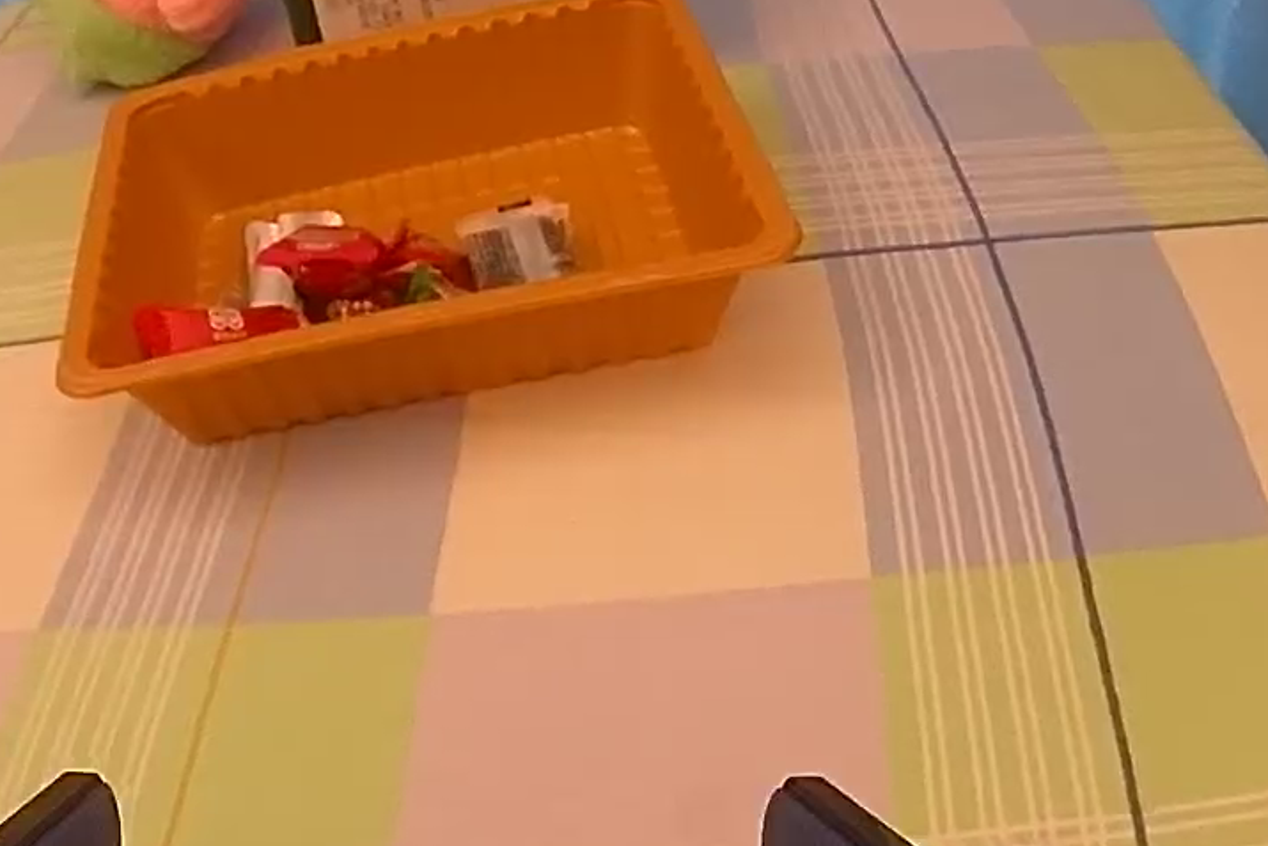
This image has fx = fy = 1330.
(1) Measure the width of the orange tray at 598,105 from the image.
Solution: 10.8 inches.
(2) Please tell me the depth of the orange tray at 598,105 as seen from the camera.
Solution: 24.1 inches.
